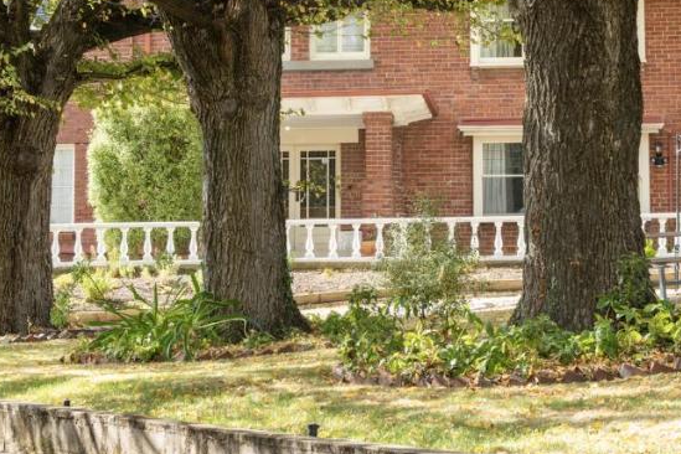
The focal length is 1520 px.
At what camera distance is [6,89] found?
60.3 ft

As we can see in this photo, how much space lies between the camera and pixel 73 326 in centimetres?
1985

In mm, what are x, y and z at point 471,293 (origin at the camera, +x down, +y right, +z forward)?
(927, 1848, 21462)

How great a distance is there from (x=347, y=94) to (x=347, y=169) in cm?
150

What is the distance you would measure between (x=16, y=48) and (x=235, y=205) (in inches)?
172

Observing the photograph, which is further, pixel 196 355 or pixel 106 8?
pixel 106 8

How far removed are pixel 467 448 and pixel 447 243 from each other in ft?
38.2

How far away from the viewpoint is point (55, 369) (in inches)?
571

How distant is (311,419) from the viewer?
9855 mm

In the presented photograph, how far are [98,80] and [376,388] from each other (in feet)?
33.5

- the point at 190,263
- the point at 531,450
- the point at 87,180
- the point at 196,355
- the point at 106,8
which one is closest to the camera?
the point at 531,450

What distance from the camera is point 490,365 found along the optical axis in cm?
1072

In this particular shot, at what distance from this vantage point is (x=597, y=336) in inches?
427

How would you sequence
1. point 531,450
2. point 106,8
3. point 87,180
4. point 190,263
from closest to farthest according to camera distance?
point 531,450, point 106,8, point 190,263, point 87,180

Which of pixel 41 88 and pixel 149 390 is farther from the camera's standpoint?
pixel 41 88

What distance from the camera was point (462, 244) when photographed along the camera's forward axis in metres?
28.7

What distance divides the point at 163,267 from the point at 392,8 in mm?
10075

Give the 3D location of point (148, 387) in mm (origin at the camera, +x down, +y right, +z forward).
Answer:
(1289, -1548, 12365)

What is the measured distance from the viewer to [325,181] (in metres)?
30.8

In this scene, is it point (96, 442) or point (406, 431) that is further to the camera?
point (96, 442)

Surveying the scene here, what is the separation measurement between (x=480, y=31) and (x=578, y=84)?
8.86m

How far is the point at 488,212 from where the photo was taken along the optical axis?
99.5 feet

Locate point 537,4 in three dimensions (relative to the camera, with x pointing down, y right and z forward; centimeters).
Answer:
(-170, 151, 1155)
